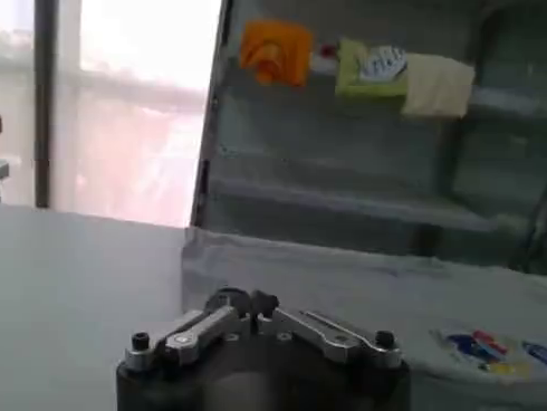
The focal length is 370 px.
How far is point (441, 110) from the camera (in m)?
1.004
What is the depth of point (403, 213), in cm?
108.5
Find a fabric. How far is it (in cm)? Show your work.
Position in the image: (440, 77)
Edges: (436, 115), (441, 57)
Apparent size = √((441 − 436)² + (115 − 57)²) = 58 px
Actual size ≈ 15.1 cm
Distance from the camera = focal length × actual size / apparent size = 370 × 15.1 / 58 = 96.3 cm
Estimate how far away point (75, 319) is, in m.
0.303
